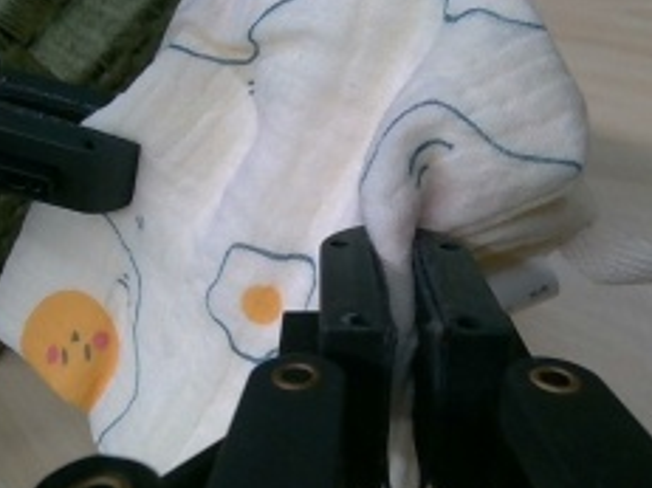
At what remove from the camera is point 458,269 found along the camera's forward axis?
8.4 centimetres

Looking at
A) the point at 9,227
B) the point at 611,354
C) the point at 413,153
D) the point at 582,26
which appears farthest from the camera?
the point at 9,227

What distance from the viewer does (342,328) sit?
73 millimetres

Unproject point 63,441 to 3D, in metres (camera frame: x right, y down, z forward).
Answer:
(-0.125, 0.094, 0.293)

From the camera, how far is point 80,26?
30.3 centimetres

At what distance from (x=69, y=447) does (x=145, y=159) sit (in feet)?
0.623

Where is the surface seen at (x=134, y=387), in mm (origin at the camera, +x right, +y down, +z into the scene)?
(-44, 33, 142)

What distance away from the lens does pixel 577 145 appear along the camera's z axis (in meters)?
0.088

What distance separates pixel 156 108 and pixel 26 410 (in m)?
0.226

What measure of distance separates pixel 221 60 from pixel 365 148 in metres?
0.057

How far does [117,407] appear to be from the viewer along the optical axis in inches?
5.69

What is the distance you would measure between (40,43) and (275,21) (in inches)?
8.42

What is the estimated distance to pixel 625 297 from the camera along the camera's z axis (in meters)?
0.209

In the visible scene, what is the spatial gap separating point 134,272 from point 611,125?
7.59 inches

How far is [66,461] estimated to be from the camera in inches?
11.27

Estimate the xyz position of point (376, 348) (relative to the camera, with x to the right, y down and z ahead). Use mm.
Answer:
(6, 12, 73)

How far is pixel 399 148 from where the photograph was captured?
0.318 feet

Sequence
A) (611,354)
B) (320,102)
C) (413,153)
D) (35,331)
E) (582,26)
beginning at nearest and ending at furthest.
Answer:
(413,153)
(320,102)
(35,331)
(611,354)
(582,26)

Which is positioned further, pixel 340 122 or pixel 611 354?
pixel 611 354

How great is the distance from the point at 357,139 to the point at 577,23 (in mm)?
213

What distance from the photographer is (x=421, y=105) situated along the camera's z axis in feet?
0.316

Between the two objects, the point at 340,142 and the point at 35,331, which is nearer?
the point at 340,142
